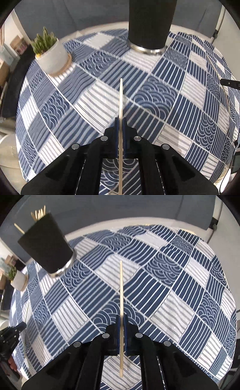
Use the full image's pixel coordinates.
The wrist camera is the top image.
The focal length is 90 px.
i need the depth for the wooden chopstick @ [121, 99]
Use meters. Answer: The distance between the lens and the wooden chopstick @ [121, 99] is 0.151 m.
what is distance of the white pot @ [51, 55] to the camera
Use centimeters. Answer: From where the picture was taken, the white pot @ [51, 55] is about 13.9 cm away.
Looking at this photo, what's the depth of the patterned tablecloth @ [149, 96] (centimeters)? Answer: The depth of the patterned tablecloth @ [149, 96] is 16.1 cm.
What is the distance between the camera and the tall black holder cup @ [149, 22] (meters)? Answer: The camera sees the tall black holder cup @ [149, 22] at a depth of 0.134 m.
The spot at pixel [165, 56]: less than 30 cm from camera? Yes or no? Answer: Yes
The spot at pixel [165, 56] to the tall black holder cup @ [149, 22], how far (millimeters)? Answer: The real-world distance between the spot at pixel [165, 56] and the tall black holder cup @ [149, 22] is approximately 102 mm.
